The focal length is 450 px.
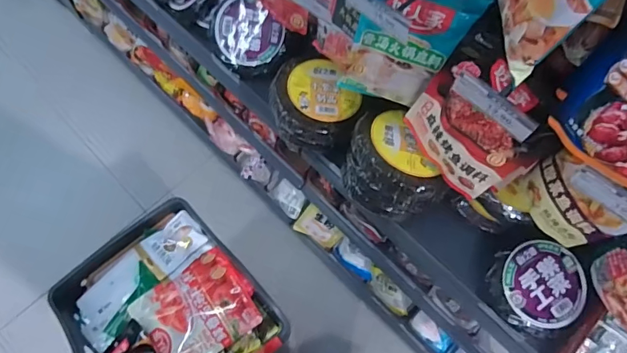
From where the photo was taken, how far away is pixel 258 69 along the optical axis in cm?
106.1

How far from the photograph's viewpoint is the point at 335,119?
915mm

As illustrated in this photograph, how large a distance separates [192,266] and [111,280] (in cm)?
19.8

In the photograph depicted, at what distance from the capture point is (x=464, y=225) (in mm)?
997

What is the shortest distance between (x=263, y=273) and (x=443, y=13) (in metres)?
1.099

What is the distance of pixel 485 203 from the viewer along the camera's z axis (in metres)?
0.943

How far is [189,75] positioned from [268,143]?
0.349m

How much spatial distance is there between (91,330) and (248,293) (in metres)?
0.378

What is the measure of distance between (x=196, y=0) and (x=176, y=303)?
725mm

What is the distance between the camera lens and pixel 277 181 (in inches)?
59.08

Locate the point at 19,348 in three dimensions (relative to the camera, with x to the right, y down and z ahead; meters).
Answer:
(-1.003, 0.585, 1.538)

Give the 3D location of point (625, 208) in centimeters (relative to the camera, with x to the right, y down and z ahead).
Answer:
(31.6, 3.3, 45.7)

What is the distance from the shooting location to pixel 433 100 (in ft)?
2.360

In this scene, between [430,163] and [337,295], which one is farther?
[337,295]

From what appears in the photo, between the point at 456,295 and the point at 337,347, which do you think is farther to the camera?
the point at 337,347

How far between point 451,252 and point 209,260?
570 mm

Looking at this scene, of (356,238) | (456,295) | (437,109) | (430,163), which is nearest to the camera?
(437,109)

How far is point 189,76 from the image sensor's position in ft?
4.590

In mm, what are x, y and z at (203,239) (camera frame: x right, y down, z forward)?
(-274, 157, 1126)

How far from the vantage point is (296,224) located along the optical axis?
143.2 centimetres

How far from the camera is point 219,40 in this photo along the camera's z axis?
108.3 cm

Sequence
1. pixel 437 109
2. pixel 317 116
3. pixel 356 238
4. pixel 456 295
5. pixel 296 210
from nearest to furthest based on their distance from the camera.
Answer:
pixel 437 109 < pixel 317 116 < pixel 456 295 < pixel 356 238 < pixel 296 210
